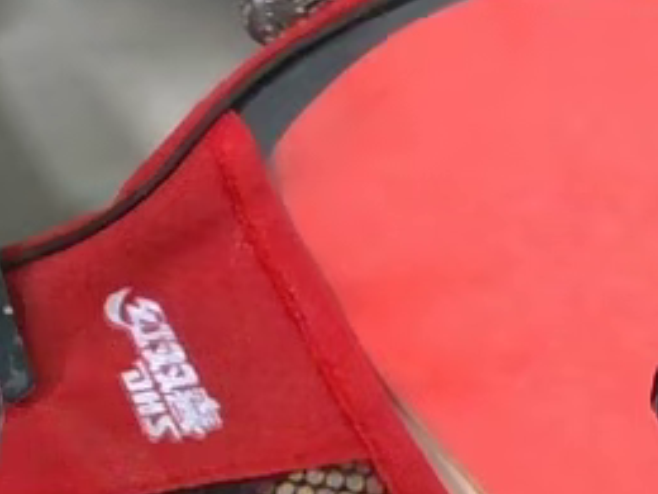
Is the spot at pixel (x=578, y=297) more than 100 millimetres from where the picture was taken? yes
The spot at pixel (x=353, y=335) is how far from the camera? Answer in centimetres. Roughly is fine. 22 centimetres
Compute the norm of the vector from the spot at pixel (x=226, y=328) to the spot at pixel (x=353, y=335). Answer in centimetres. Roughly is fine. 3 centimetres
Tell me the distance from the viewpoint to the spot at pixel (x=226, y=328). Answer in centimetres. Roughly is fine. 22 centimetres
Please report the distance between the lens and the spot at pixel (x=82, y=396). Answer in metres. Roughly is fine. 0.21 metres
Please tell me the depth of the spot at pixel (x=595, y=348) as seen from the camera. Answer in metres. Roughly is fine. 0.22 metres
